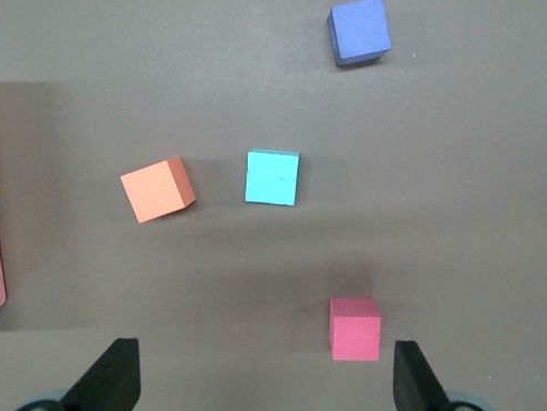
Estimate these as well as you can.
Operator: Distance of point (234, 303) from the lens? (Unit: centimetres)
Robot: around 60 centimetres
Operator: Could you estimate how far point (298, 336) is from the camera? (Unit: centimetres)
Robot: around 61 centimetres
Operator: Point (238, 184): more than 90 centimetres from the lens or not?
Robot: no
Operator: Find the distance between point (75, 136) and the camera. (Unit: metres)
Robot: around 0.57 metres
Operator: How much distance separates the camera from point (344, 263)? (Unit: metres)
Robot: around 0.59 metres
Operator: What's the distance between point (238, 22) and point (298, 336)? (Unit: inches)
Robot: around 17 inches
